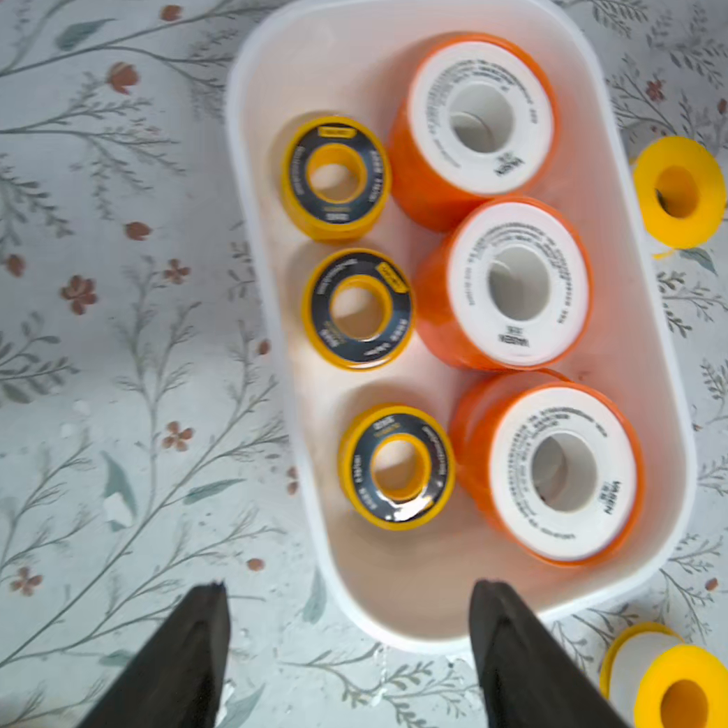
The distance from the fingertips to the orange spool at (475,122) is 20 centimetres.
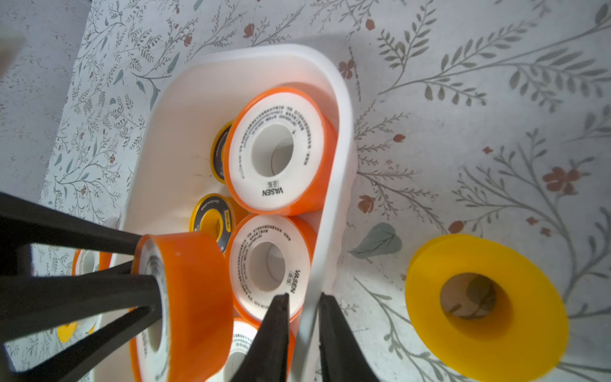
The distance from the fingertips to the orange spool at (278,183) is 6 centimetres.
